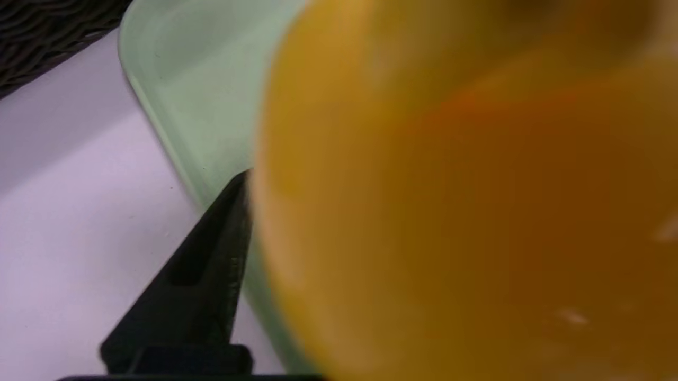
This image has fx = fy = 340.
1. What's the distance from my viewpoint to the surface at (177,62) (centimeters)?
About 15.8 centimeters from the camera.
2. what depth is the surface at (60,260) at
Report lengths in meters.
Close to 0.144 meters.
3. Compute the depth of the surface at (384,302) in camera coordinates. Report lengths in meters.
Looks like 0.122 meters.
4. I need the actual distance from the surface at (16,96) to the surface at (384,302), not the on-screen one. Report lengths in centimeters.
~19.8 centimeters
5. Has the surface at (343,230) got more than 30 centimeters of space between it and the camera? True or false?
False.
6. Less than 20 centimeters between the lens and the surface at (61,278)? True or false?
True.
